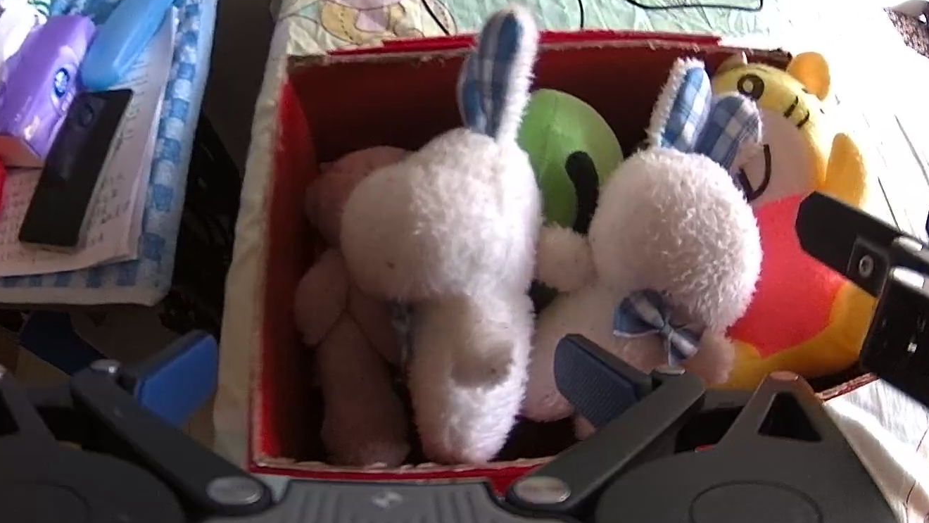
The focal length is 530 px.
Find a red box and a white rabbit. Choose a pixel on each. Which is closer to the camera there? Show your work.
Red box: at (290, 234), depth ≈ 23.4 cm
White rabbit: at (445, 249), depth ≈ 15.8 cm
Compare the depths: 15.8 < 23.4
Closer to the camera: white rabbit
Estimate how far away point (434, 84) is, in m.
0.259
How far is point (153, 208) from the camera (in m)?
0.382
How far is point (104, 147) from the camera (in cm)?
40.6
